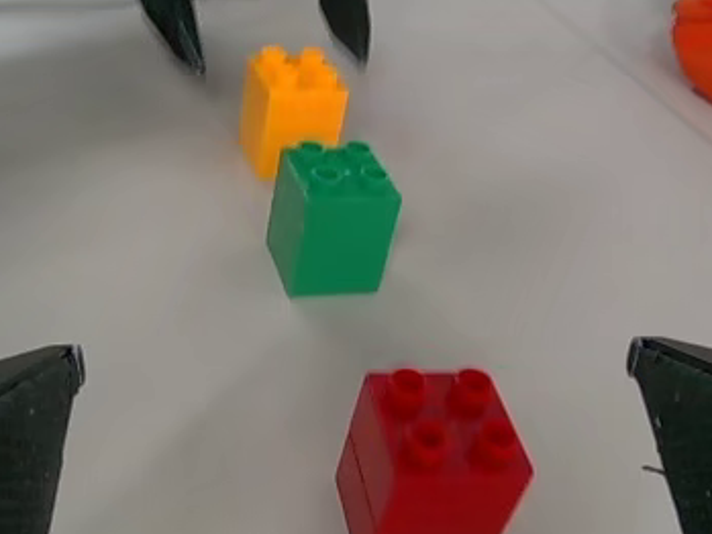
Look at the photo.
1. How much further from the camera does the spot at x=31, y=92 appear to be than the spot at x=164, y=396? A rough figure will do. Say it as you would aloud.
twelve centimetres
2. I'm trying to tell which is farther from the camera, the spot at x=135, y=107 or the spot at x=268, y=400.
the spot at x=135, y=107
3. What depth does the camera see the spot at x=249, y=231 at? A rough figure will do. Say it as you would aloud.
twenty-nine centimetres
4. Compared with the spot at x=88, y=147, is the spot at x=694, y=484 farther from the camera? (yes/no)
no
